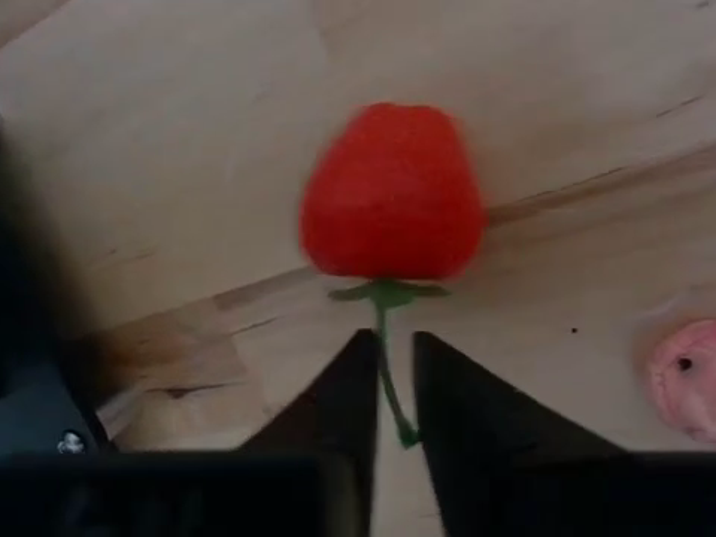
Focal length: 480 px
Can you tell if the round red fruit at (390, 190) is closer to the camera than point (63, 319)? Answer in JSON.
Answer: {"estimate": true}
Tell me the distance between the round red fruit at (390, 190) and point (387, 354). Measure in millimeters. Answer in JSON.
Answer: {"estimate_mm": 62}
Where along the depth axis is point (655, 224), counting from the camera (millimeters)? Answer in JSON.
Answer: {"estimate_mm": 111}
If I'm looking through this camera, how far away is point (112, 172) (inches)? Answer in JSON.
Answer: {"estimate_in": 5.8}
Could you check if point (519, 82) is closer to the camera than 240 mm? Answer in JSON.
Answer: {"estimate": true}
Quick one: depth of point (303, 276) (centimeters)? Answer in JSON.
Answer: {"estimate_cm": 14.0}
